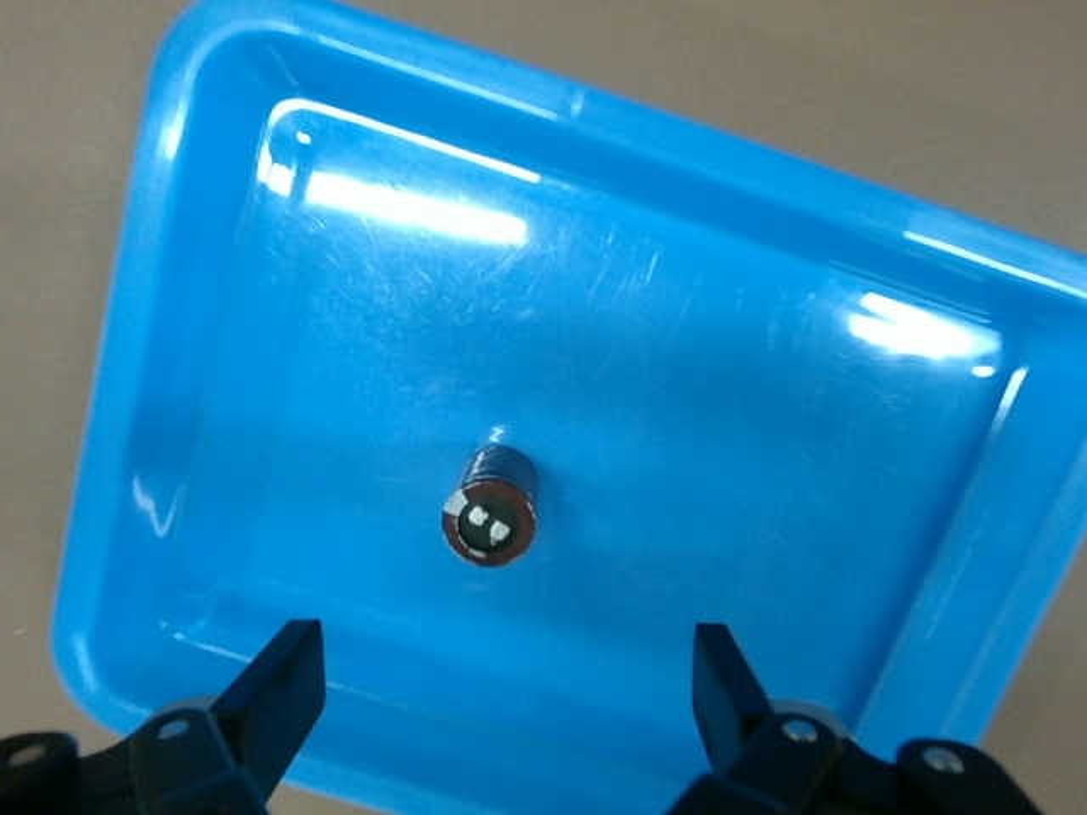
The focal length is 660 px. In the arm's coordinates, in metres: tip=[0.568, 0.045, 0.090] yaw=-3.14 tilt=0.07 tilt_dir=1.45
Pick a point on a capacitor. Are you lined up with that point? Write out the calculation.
Capacitor: at (488, 517)
Going straight down, the gripper lands at: (524, 537)
Gap right in the image: about -0.009 m
Gap up in the image: about 0.022 m
Image right, in the arm's axes = (cos(yaw), sin(yaw)) = (cos(-3.14), sin(-3.14)) = (-1.000, -0.002)
Image up, in the arm's axes = (-sin(yaw), cos(yaw)) = (0.002, -1.000)
Move = gap right * image right + gap up * image up = -0.009 * (-1.000, -0.002) + 0.022 * (0.002, -1.000) = (0.009, -0.022) m
Goal = tip + move = (0.568, 0.045) + (0.009, -0.022) = (0.577, 0.023) m
Length of the move = sqrt(0.009^2 + (-0.022)^2) = 0.024 m
Lined up (within 0.02 m)? 0.024 >= 0.02, so no
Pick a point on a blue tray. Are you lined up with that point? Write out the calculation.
Blue tray: at (787, 382)
Going straight down, the gripper lands at: (524, 537)
Gap right in the image: about 0.099 m
Gap up in the image: about 0.059 m
Image right, in the arm's axes = (cos(yaw), sin(yaw)) = (cos(-3.14), sin(-3.14)) = (-1.000, -0.002)
Image up, in the arm's axes = (-sin(yaw), cos(yaw)) = (0.002, -1.000)
Move = gap right * image right + gap up * image up = 0.099 * (-1.000, -0.002) + 0.059 * (0.002, -1.000) = (-0.099, -0.059) m
Goal = tip + move = (0.568, 0.045) + (-0.099, -0.059) = (0.469, -0.014) m
Length of the move = sqrt((-0.099)^2 + (-0.059)^2) = 0.115 m
Lined up (within 0.02 m)? 0.115 >= 0.02, so no
